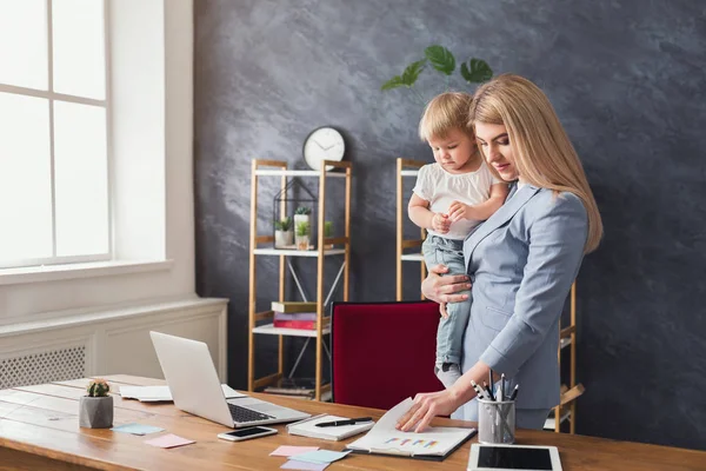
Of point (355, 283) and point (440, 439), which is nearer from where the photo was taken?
point (440, 439)

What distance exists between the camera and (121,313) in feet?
15.2

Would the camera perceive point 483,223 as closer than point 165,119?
Yes

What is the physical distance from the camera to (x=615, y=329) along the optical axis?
14.4 ft

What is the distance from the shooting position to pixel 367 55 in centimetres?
491

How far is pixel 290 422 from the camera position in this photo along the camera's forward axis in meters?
2.41

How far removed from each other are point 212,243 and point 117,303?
80 cm

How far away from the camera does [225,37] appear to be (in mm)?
5324

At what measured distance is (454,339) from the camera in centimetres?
249

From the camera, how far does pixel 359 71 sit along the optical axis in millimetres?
4938

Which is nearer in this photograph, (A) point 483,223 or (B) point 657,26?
(A) point 483,223

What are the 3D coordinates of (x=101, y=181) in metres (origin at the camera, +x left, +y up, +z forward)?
(1.50, 0.32, 5.14)

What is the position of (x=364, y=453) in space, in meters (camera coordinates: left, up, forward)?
(-0.03, -0.53, 2.08)

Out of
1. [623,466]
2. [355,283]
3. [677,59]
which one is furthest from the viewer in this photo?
[355,283]

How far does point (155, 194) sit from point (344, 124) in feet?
3.98

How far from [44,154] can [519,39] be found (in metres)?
2.62

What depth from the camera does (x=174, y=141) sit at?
17.2 ft

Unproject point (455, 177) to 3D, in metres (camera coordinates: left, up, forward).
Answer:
(-0.35, 0.20, 2.96)

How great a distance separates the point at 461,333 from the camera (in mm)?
2492

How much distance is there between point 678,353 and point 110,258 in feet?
10.6

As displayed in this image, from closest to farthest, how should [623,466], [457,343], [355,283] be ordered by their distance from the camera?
[623,466] < [457,343] < [355,283]

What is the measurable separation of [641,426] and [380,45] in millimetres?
2477

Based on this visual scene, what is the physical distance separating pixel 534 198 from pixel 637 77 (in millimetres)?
2425
